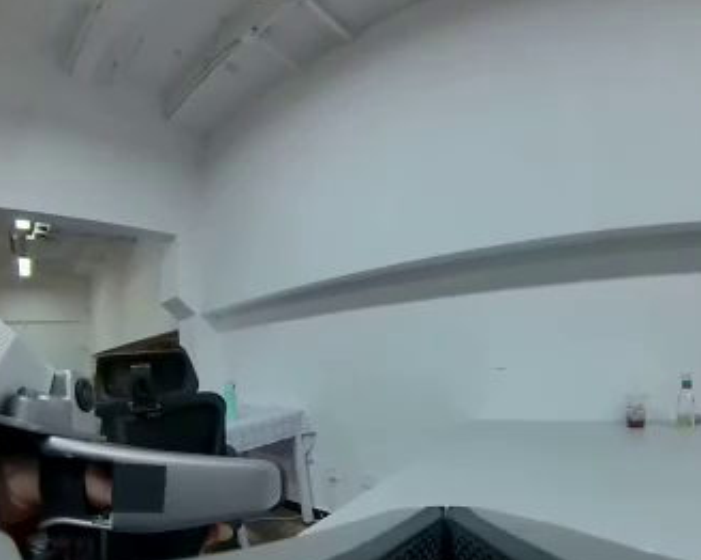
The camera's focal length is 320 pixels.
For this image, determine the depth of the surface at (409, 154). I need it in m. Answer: About 1.53 m
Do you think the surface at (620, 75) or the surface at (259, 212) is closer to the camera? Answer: The surface at (620, 75)
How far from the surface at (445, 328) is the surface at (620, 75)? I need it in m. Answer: About 1.35 m
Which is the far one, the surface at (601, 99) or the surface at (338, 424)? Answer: The surface at (338, 424)
